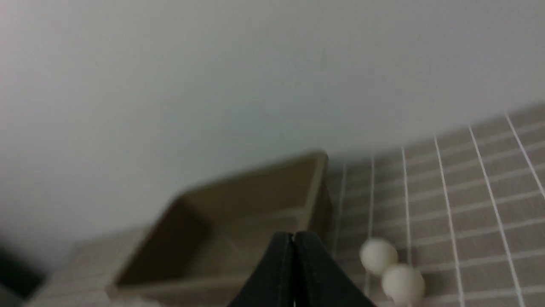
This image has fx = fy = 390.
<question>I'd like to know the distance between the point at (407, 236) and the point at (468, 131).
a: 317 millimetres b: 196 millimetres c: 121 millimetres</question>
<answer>b</answer>
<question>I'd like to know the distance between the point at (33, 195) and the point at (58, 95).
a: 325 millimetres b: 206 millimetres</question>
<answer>a</answer>
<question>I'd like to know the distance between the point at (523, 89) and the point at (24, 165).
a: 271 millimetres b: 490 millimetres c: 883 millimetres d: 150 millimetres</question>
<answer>c</answer>
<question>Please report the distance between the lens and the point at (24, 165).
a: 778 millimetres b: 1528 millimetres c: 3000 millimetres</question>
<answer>a</answer>
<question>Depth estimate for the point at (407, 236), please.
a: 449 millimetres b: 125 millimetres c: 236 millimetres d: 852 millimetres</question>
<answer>a</answer>
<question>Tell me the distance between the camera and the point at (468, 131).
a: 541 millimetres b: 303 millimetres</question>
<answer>a</answer>
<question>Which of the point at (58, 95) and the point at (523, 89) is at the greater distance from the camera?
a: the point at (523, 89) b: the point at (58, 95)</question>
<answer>b</answer>
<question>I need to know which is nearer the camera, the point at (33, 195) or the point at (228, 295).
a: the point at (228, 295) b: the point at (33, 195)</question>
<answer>a</answer>
